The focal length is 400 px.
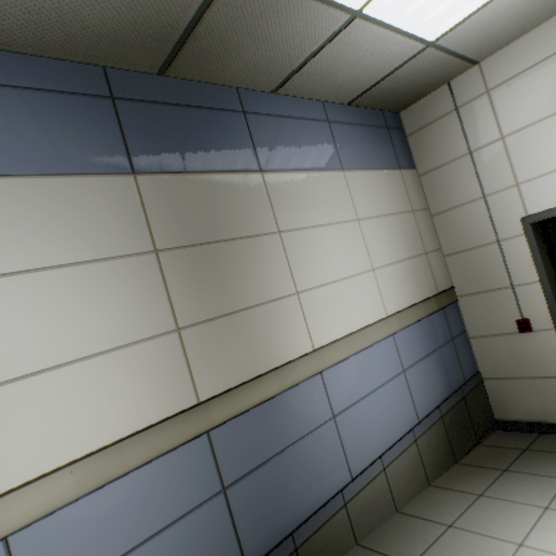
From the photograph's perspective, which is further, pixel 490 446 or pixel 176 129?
pixel 490 446

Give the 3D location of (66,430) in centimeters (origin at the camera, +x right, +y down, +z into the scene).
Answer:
(-103, 75, 206)

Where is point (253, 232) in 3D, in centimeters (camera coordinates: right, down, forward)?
(-17, -34, 300)

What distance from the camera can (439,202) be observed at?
14.7ft

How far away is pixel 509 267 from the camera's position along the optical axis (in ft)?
13.2

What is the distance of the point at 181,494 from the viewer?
231 centimetres

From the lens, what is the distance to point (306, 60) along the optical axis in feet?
10.0

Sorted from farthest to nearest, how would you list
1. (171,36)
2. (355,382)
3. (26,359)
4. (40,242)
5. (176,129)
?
1. (355,382)
2. (176,129)
3. (171,36)
4. (40,242)
5. (26,359)

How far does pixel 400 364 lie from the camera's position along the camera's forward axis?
12.1 ft

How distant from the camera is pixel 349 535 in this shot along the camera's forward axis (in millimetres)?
2915

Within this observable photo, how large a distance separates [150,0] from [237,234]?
1.43 metres

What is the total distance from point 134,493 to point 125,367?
0.65 m

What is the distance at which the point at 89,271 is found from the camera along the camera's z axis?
2274 mm

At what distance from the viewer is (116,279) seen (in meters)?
2.35

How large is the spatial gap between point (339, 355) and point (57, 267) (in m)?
2.04

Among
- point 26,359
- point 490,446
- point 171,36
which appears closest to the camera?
point 26,359

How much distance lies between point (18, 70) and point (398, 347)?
136 inches

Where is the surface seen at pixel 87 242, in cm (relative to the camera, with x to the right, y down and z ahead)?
(-104, -20, 230)

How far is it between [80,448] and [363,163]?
335 centimetres

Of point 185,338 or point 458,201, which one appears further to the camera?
point 458,201

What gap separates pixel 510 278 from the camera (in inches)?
159

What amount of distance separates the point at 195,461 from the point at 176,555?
0.46 m
